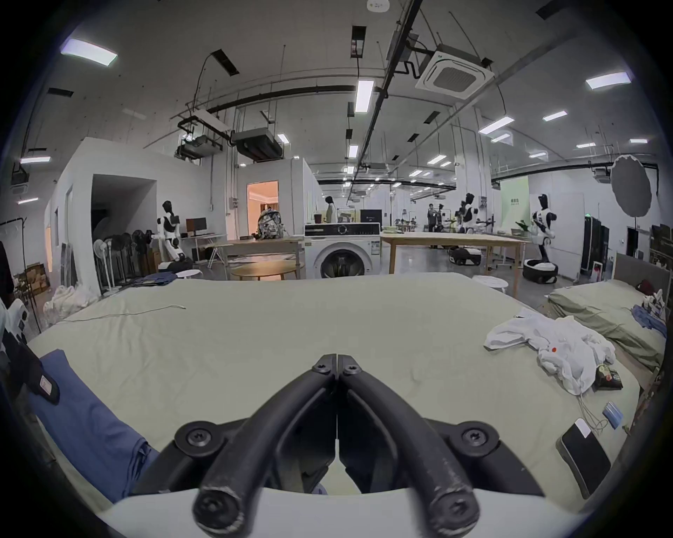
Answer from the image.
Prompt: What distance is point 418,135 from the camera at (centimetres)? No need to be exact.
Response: about 741cm

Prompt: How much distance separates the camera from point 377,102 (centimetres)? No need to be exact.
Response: about 331cm

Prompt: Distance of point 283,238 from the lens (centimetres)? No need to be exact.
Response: about 169cm

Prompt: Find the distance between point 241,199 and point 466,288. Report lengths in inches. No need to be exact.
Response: about 277in

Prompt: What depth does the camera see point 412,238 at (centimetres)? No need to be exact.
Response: about 150cm

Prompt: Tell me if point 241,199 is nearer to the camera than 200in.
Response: nope

